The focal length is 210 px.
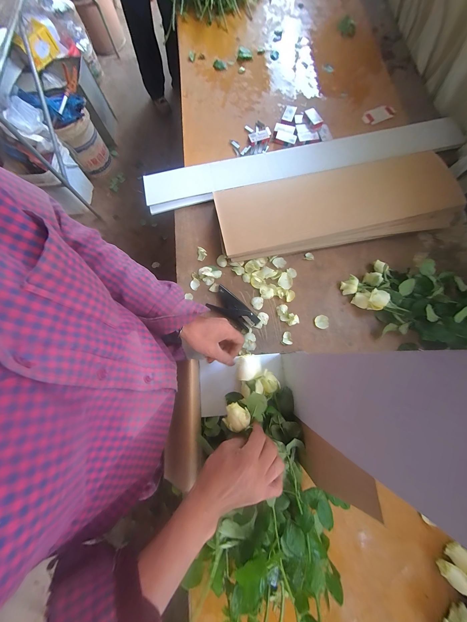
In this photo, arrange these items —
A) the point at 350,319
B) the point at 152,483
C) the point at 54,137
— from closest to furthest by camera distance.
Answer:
the point at 152,483 → the point at 350,319 → the point at 54,137

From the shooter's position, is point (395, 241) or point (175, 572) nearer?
point (175, 572)

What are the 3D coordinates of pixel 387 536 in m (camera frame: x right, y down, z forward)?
(0.339, 0.497, 0.464)

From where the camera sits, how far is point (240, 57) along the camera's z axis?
2.585 ft

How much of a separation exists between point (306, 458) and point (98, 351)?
37.8 cm

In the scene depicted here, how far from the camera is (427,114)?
738 mm

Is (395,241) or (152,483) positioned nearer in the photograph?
(152,483)

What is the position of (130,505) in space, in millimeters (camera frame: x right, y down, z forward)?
(-148, 280, 304)

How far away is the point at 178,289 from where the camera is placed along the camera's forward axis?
0.390 m

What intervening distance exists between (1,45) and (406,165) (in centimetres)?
160.5

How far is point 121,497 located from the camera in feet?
1.009

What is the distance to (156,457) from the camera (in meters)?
0.330

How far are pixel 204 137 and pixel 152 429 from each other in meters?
0.862

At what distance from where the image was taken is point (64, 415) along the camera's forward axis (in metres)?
0.178

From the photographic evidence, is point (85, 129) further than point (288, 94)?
Yes

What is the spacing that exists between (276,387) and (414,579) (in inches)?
19.99

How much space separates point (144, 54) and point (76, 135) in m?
0.709

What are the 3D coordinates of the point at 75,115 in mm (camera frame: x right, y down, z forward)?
(-898, -1115, 1204)

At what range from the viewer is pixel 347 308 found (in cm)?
59.6

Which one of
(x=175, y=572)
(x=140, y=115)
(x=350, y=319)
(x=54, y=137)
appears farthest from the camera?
(x=140, y=115)

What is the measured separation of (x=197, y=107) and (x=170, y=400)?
3.133 feet

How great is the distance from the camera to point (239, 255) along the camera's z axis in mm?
587

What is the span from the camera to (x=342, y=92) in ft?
2.487
